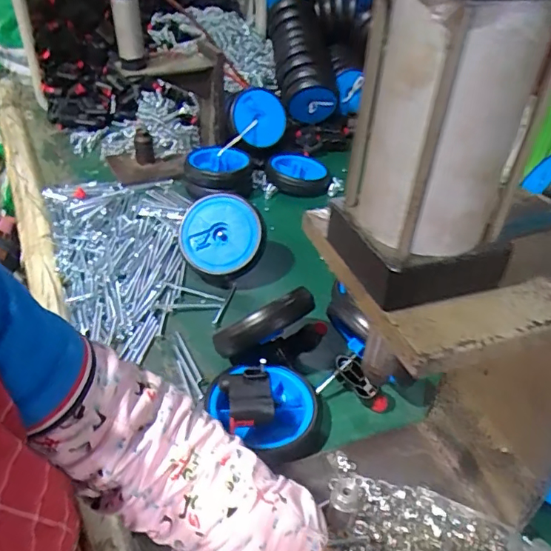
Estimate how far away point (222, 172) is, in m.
0.956
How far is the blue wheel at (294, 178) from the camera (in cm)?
103.9
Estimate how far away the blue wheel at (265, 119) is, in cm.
106.2
